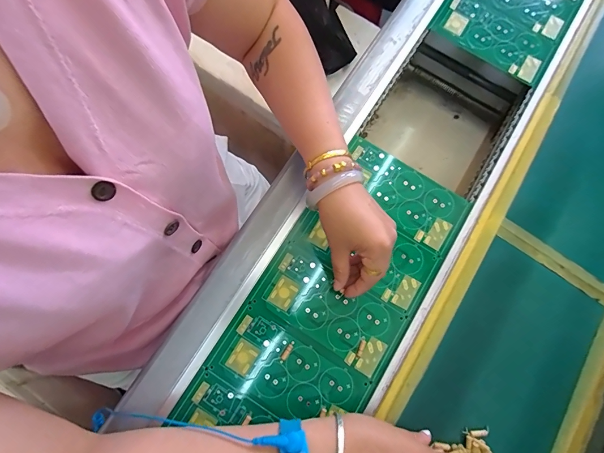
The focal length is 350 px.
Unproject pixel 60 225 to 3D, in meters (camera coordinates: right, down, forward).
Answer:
(-0.150, 0.000, 0.220)

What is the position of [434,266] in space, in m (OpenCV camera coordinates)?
(0.151, 0.046, 0.407)

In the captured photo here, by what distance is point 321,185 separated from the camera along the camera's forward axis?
1.143ft

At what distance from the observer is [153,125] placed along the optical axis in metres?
0.25

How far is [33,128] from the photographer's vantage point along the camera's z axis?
20.4 cm

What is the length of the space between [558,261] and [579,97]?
0.889 feet

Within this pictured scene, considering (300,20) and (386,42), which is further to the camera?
(386,42)

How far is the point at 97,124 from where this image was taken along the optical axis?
22.5cm

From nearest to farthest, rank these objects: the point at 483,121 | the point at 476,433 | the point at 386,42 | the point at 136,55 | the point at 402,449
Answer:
the point at 136,55 → the point at 402,449 → the point at 476,433 → the point at 386,42 → the point at 483,121

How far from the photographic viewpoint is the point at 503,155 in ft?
1.45

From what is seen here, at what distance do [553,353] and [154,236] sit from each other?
0.43m

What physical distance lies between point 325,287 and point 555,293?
10.12 inches

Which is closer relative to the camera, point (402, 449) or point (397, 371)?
point (402, 449)

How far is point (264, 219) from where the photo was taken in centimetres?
40.2

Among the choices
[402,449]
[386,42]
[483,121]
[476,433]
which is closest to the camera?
[402,449]

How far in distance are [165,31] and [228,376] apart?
31.6 cm

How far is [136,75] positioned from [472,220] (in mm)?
371

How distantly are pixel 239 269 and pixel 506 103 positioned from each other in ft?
1.59

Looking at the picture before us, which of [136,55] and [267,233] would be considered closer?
[136,55]

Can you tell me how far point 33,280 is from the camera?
209mm

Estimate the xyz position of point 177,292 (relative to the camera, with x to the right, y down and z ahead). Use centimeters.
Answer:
(-13.6, 7.2, 38.7)

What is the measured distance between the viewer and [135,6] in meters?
0.22

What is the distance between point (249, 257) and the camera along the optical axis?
1.270ft
